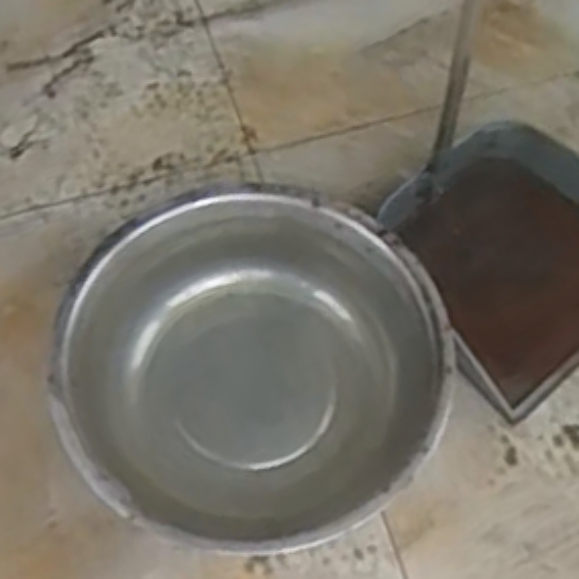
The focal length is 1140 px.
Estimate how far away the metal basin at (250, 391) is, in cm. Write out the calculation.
Opposite edges: (49, 369), (453, 369)
Actual size ≈ 39.2 cm
Size in the image = 453 - 49 = 404 px
Depth = focal length * actual size / size in the image = 1140 * 39.2 / 404 = 110.6 cm
